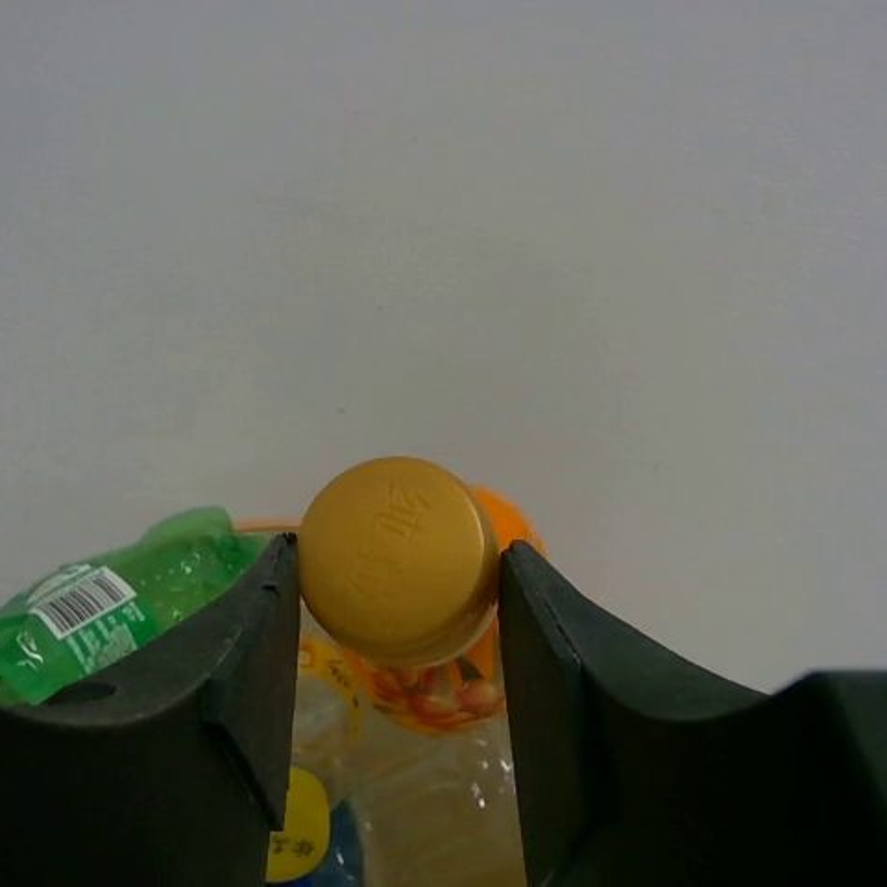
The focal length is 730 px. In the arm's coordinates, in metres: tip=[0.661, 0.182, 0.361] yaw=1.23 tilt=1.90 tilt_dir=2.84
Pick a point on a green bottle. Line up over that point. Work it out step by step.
Green bottle: at (104, 605)
Going straight down, the gripper lands at: (402, 558)
Error right in the image ≈ -0.091 m
Error up in the image ≈ 0.063 m, after correcting for the viewing angle (in raw pixels, the point is below the landing spot)
Image right, in the arm's axes = (cos(yaw), sin(yaw)) = (cos(1.23), sin(1.23)) = (0.334, 0.942)
Image up, in the arm's axes = (-sin(yaw), cos(yaw)) = (-0.942, 0.334)
Move = error right · image right + error up · image up = -0.091 · (0.334, 0.942) + 0.063 · (-0.942, 0.334) = (-0.090, -0.065) m
Goal = tip + move = (0.661, 0.182) + (-0.090, -0.065) = (0.571, 0.117) m
Distance to move = √((-0.090)² + (-0.065)²) = 0.111 m
Lined up to begin with (within 0.02 m)? 0.111 ≥ 0.02, so no
